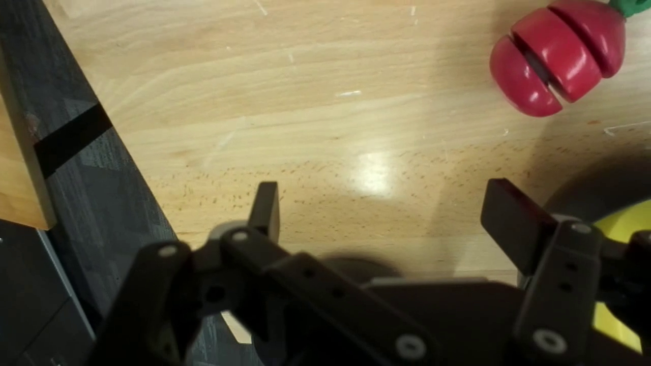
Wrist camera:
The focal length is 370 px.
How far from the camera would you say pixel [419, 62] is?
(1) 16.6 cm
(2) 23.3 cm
(2)
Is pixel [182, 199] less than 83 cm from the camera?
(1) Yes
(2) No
(1)
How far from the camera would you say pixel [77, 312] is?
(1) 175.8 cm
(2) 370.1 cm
(1)
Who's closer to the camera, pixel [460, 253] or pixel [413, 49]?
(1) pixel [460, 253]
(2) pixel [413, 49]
(2)
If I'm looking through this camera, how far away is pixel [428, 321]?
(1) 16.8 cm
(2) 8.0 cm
(2)
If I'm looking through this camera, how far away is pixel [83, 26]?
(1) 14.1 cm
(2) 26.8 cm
(2)
